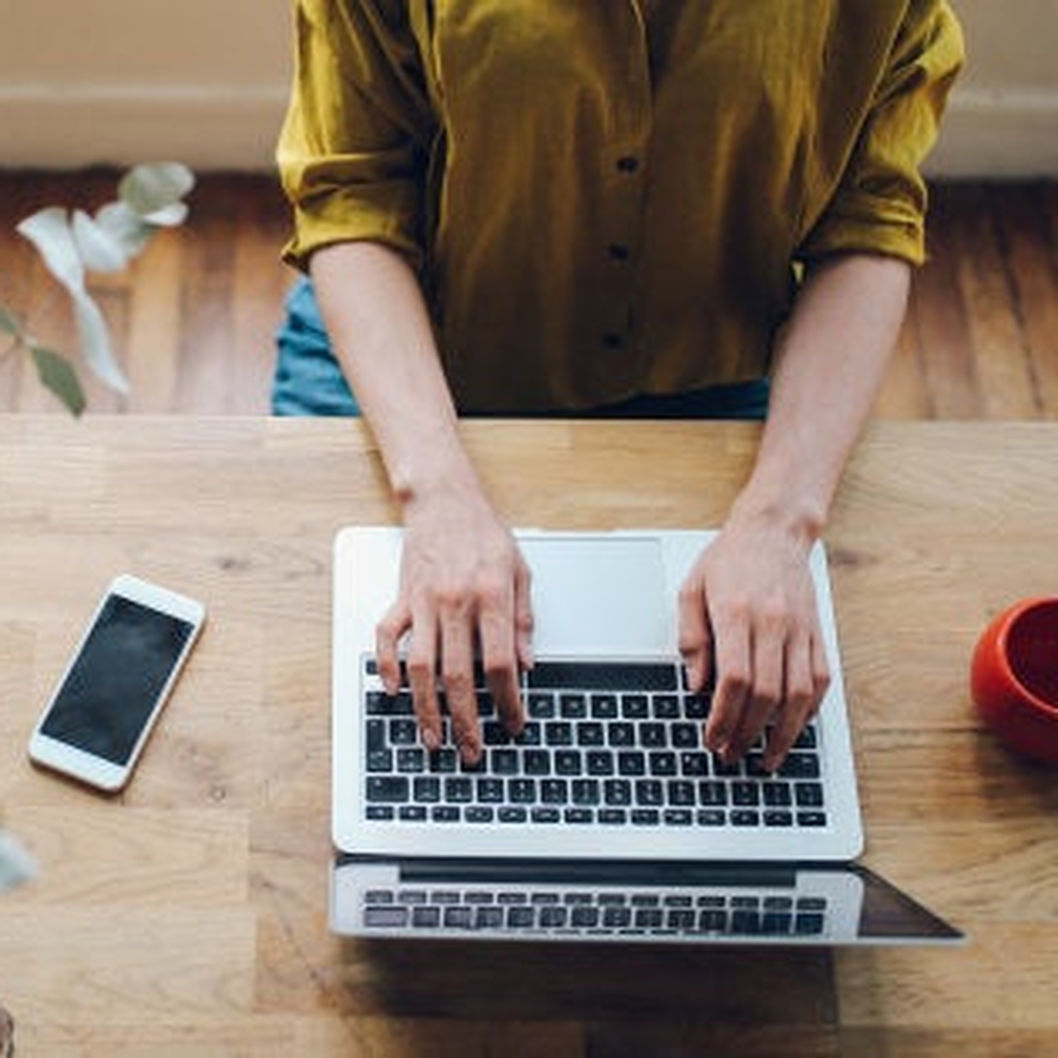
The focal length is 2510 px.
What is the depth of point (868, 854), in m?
1.412
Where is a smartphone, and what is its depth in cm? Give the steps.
Position in the image: (115, 683)
Edge pixels: (68, 774), (166, 589)
Span in the image = sqrt((166 - 68)^2 + (774 - 589)^2) = 209 px
True span: about 12.2 cm
Distance = focal length * true span / span in the image = 2510 * 12.2 / 209 = 146.5 cm
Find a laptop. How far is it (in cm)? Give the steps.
Position in the image: (592, 777)
Edge pixels: (337, 710), (962, 938)
Span in the image = sqrt((962 - 337)^2 + (938 - 710)^2) = 665 px
True span: about 37.2 cm
Distance = focal length * true span / span in the image = 2510 * 37.2 / 665 = 140.4 cm
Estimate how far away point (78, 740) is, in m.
1.452
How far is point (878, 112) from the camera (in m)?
1.560
